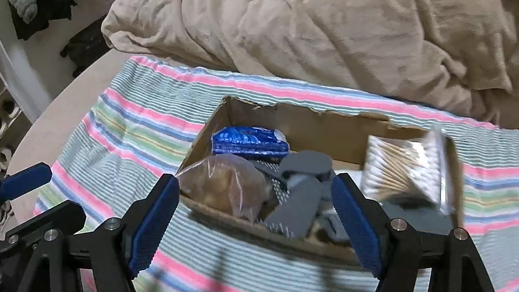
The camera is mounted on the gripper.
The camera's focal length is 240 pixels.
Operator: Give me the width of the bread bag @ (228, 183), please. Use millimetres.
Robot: It measures about 48 mm.
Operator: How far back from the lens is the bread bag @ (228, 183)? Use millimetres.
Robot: It's 182 mm away.
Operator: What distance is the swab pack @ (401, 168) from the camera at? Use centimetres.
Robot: Roughly 17.0 cm from the viewpoint.
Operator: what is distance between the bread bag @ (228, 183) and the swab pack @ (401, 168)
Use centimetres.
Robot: Around 14.6 cm.
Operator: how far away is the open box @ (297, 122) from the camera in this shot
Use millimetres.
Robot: I'd say 249 mm.
